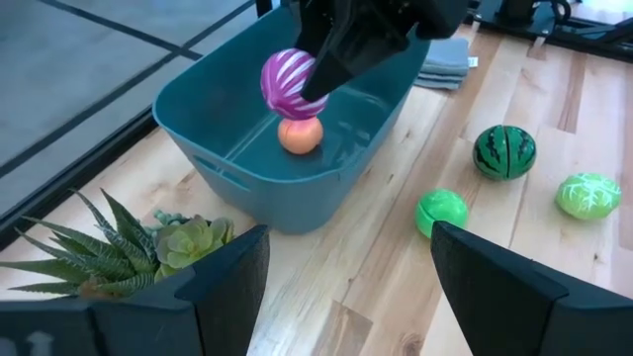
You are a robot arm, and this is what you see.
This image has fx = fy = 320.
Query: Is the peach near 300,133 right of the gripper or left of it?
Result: left
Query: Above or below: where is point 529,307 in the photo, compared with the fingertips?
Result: below
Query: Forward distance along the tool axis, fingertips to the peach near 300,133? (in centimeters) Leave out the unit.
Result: 27
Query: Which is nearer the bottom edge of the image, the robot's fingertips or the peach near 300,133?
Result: the robot's fingertips
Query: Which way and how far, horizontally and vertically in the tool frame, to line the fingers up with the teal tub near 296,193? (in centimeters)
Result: left: 3 / down: 4
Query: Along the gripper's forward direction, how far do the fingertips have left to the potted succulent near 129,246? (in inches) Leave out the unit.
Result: 4
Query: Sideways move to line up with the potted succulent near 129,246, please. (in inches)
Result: left: 5
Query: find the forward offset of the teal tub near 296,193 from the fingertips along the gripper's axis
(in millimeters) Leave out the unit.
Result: 132
